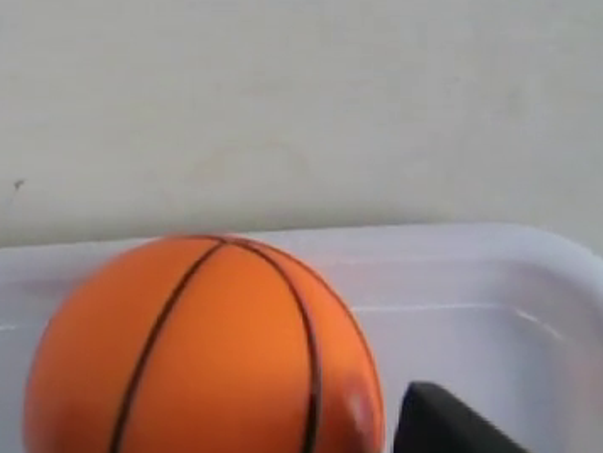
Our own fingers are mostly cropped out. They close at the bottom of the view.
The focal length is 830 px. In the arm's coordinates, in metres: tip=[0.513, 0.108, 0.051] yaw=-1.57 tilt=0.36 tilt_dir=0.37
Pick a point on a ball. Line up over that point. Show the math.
Ball: pixel (205, 420)
Spot straight below the gripper: (177, 445)
Error right in the image ≈ 0.004 m
Error up in the image ≈ 0.005 m
Image right, in the arm's axes = (cos(yaw), sin(yaw)) = (cos(-1.57), sin(-1.57)) = (0.001, -1.000)
Image up, in the arm's axes = (-sin(yaw), cos(yaw)) = (1.000, 0.001)
Move = error right · image right + error up · image up = 0.004 · (0.001, -1.000) + 0.005 · (1.000, 0.001) = (0.005, -0.004) m
Target = tip + move = (0.513, 0.108) + (0.005, -0.004) = (0.518, 0.104) m
Length of the move = √(0.005² + (-0.004)²) = 0.006 m
Lined up before the move (within 0.02 m)? 0.006 < 0.02, so yes
